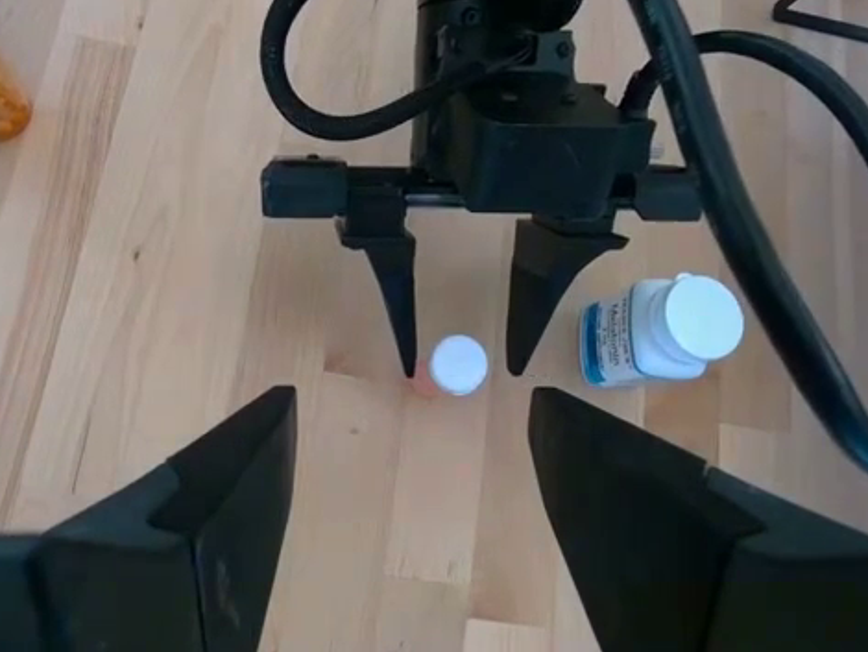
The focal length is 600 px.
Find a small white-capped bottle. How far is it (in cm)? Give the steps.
Location: (453, 375)
Edge pixels: (421, 365), (488, 365)
Size in pixels = 488 - 421 = 67 px
Physical size ~ 3.1 cm
Distance from the camera = focal length * physical size / size in pixels = 600 * 3.1 / 67 = 27.8 cm
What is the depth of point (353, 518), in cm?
31.1
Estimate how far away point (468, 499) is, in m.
0.32
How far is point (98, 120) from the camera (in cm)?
34.3
